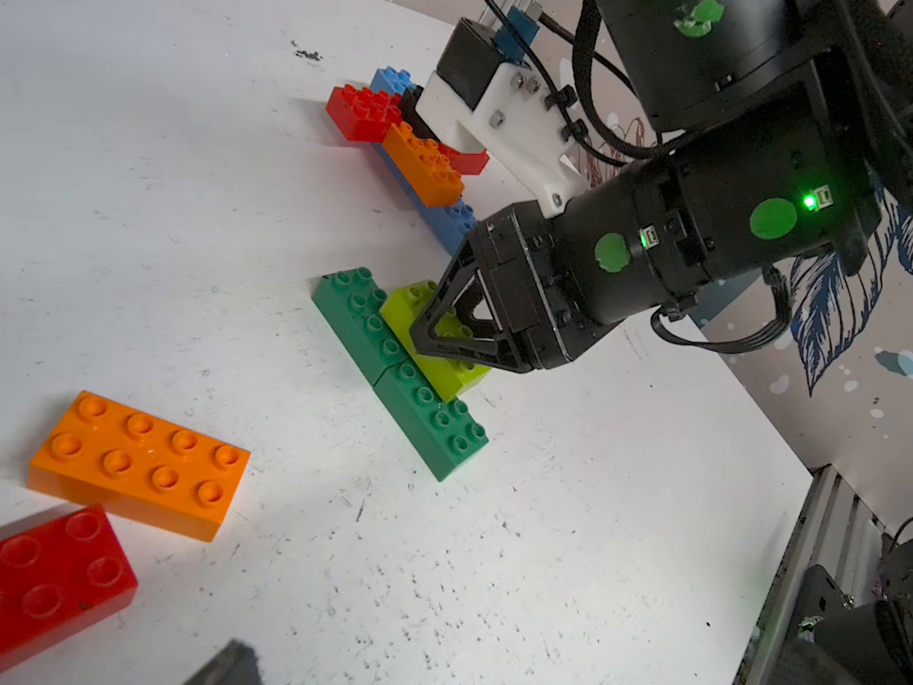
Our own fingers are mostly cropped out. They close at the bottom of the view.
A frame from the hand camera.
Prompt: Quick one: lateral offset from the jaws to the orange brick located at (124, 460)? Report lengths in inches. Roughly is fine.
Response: 6 inches left, roughly.

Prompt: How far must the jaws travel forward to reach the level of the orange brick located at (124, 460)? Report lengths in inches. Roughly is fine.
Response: The orange brick located at (124, 460): 4 inches.

